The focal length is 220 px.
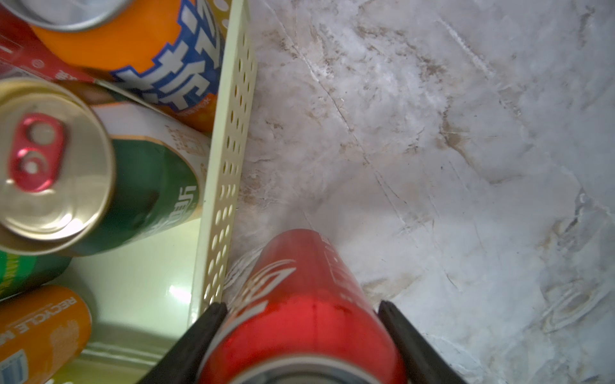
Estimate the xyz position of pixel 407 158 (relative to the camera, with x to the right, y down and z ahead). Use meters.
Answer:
(0.093, -0.027, 0.192)

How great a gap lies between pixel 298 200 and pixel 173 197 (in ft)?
0.354

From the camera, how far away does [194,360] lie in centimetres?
6.8

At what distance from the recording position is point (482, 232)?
0.643 feet

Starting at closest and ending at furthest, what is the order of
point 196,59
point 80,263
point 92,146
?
point 92,146
point 196,59
point 80,263

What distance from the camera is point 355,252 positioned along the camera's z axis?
0.635ft

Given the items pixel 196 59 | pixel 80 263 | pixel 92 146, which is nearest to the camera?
pixel 92 146

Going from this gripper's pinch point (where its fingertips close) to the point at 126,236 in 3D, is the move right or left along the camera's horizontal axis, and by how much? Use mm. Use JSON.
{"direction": "left", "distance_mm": 71}

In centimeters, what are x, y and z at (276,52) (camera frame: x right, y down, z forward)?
(-2.3, -11.2, 18.6)

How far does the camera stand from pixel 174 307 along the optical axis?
188mm

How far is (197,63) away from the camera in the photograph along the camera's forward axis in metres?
0.104

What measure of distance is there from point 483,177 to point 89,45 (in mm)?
269

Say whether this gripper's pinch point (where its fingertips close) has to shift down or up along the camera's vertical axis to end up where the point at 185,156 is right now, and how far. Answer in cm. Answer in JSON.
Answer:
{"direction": "up", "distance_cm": 6.7}

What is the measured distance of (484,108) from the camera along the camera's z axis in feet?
0.632

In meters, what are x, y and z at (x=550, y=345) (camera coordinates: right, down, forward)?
(0.231, 0.135, 0.201)

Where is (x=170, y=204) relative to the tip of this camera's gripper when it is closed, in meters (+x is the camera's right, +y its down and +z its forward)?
(-0.061, -0.045, 0.002)

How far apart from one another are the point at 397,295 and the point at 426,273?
0.032 m

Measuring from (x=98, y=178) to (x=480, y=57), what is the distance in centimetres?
27.7

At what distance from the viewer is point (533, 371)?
0.201 m

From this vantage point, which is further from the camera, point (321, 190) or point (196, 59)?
point (321, 190)

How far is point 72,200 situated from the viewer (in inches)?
2.87

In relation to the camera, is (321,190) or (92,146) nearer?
(92,146)

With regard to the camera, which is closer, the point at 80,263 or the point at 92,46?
the point at 92,46

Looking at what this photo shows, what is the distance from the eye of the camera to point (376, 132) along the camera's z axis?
19.1 cm

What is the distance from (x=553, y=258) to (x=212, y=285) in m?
0.294

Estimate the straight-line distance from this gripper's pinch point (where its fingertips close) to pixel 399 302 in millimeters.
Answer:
141

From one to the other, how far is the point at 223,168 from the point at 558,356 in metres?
0.332
